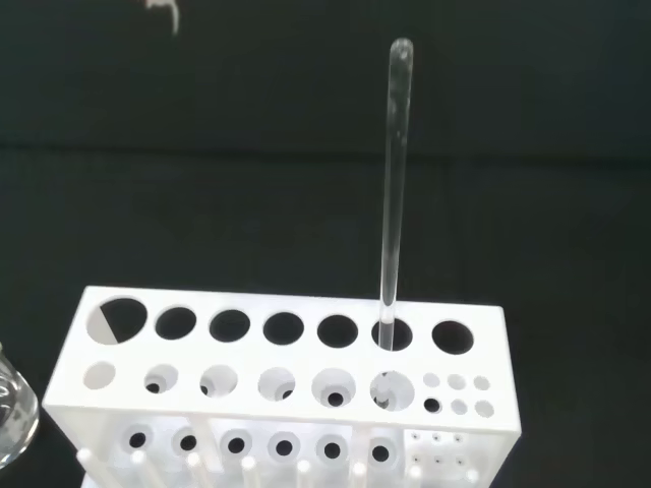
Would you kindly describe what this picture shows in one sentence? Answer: The picture shows a white rack with rows of round holes, a clear rod standing upright in one of them, and part of a clear glass-like object at the left edge, all against a dark background.
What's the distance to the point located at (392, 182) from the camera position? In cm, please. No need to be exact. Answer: 26 cm
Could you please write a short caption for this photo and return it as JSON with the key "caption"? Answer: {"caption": "A clear rod standing in a white rack against a dark background"}
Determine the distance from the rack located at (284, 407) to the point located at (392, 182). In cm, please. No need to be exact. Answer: 12 cm
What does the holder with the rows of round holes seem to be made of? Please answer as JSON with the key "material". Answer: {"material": "plastic"}
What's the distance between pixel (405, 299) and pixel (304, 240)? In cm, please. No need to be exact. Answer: 9 cm
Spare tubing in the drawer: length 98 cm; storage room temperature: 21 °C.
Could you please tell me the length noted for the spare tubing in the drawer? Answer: The spare tubing in the drawer is noted as 98 cm long.
